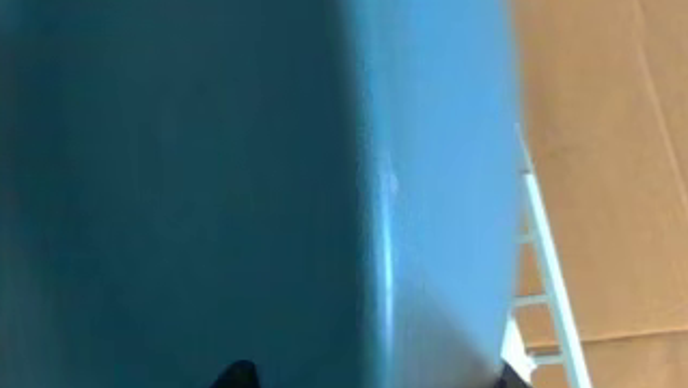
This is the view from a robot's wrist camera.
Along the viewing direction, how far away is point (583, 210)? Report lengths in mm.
526

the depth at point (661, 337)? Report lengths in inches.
19.8

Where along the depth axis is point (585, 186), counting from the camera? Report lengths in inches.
20.6

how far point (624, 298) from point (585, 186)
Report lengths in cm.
8.7

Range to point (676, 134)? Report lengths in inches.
19.0

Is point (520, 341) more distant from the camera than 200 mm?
Yep

